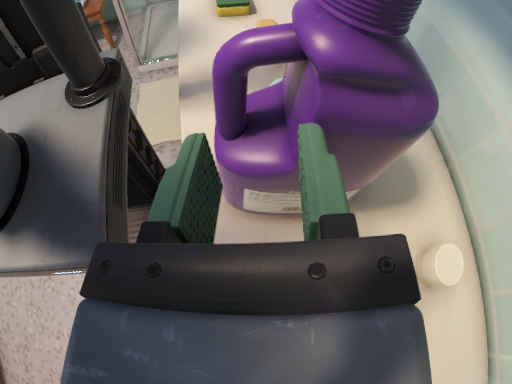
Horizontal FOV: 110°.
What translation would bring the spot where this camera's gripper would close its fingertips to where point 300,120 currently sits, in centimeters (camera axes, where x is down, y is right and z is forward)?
(-2.6, 2.7, 2.5)

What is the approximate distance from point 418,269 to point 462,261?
6.5 cm

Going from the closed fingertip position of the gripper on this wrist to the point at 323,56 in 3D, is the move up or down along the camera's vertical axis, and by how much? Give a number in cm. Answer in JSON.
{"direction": "up", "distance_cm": 4.6}

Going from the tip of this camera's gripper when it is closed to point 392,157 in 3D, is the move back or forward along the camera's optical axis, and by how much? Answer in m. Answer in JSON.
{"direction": "forward", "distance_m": 0.049}

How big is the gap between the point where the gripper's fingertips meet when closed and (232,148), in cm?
8.4

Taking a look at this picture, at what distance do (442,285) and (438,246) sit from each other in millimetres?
51

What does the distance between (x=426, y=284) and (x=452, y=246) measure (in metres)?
0.06

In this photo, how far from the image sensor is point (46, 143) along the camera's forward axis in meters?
0.26

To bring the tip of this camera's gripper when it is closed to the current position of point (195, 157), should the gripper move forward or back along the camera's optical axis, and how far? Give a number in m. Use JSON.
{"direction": "back", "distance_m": 0.023}

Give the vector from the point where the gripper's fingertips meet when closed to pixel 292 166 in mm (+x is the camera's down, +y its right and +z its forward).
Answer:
(-2, 26, 60)

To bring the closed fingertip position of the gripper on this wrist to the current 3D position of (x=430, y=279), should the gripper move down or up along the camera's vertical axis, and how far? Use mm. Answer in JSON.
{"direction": "down", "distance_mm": 130}

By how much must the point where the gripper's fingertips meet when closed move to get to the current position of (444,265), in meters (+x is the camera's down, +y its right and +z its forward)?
(0.109, 0.237, 0.137)

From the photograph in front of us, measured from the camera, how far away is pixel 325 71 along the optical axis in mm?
114

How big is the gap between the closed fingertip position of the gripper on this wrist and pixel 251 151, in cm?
7.6

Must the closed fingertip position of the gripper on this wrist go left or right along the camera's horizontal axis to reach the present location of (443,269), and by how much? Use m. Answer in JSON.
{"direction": "right", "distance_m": 0.234}

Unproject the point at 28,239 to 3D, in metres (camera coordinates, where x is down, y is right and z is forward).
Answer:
(0.054, -0.257, 0.220)

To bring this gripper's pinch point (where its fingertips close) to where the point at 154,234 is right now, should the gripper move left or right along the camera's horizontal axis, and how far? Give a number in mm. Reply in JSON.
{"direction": "left", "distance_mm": 33}

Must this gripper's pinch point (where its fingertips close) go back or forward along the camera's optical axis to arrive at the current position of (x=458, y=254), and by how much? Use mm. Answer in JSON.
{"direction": "forward", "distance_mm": 142}

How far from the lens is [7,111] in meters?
0.28

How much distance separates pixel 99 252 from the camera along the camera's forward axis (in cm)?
7.3
